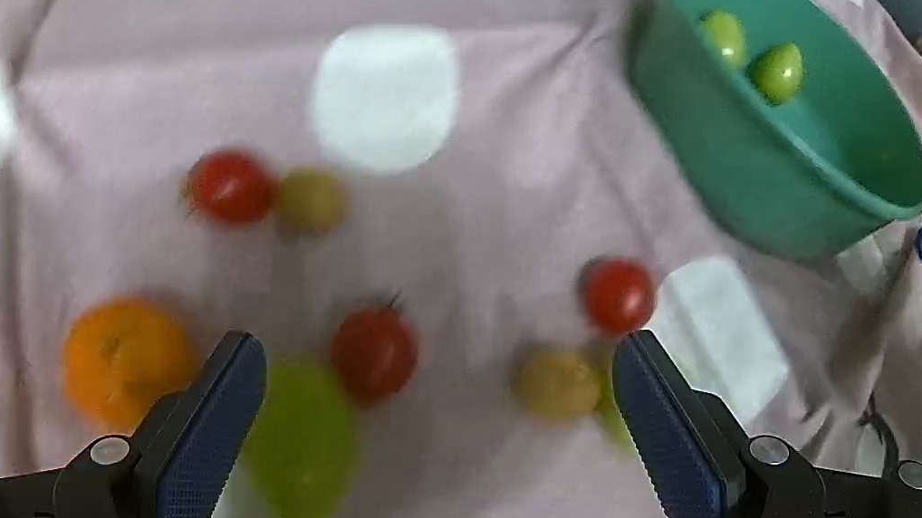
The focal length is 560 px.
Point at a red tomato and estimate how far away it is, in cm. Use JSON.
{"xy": [374, 350], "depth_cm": 16.9}
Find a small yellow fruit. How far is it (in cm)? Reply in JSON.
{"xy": [558, 384], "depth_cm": 17.7}
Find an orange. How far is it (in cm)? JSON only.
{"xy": [124, 361], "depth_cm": 13.2}
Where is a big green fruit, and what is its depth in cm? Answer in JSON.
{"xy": [302, 444], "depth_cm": 13.7}
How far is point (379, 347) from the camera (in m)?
0.17
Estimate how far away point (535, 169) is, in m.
0.25
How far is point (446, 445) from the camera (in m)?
0.18
